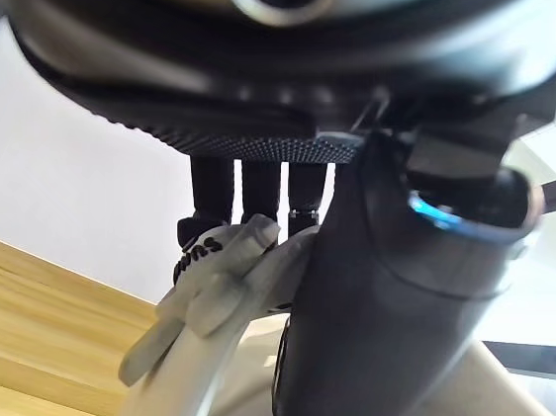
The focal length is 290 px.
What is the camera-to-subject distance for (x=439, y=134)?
0.151 feet

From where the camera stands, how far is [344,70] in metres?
0.044

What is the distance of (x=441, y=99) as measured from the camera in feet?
0.150

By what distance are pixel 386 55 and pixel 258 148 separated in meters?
0.039

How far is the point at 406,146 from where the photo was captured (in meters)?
0.047

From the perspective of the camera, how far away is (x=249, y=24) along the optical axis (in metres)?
0.041

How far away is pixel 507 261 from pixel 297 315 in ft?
0.127

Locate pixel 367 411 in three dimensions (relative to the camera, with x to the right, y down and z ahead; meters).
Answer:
(0.018, 0.042, 0.058)

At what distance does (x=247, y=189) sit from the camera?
11.9cm

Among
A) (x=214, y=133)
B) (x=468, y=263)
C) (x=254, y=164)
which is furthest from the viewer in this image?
(x=254, y=164)

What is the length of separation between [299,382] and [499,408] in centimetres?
4.1

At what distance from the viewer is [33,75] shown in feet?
0.822

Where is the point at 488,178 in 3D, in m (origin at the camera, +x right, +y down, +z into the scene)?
(0.032, -0.005, 0.045)

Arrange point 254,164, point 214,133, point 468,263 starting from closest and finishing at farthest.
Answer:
point 468,263 → point 214,133 → point 254,164

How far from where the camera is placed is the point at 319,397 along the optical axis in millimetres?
60

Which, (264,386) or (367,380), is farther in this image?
(264,386)

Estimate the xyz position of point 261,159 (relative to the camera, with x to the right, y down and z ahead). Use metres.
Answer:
(-0.005, -0.014, 0.084)

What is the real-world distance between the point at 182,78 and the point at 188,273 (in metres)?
0.050

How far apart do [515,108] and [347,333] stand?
45mm

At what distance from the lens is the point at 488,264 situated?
0.142 ft

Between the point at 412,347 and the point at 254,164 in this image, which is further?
the point at 254,164

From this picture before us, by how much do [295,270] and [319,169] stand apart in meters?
0.043

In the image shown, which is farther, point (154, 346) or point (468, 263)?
point (154, 346)
